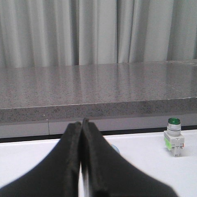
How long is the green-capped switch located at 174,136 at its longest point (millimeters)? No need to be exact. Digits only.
83
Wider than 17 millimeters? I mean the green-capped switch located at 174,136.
Yes.
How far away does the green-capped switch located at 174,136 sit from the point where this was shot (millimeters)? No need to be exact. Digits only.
435
